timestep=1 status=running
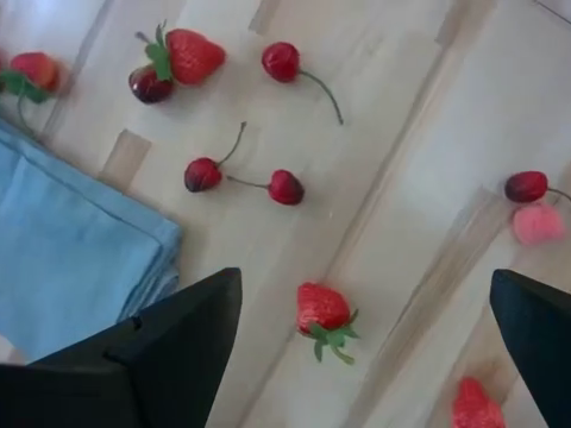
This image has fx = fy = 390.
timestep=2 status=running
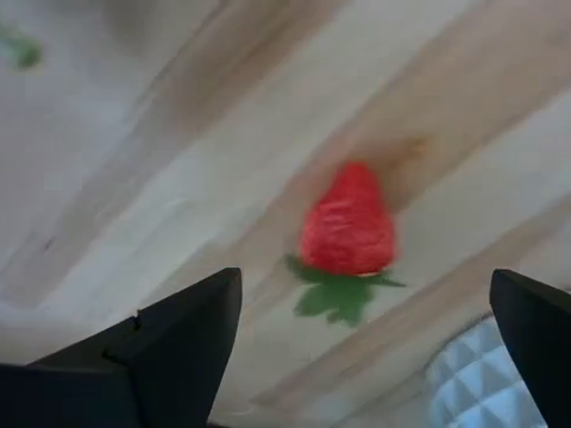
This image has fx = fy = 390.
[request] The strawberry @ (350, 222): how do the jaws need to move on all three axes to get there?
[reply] Approximately 0.5 centimetres left, 1.6 centimetres up and 0.9 centimetres forward.
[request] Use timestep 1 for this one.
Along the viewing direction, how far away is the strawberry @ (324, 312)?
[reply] 22.4 centimetres, roughly.
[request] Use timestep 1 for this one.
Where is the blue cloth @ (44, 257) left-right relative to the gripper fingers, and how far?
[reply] It's 20.1 centimetres left.
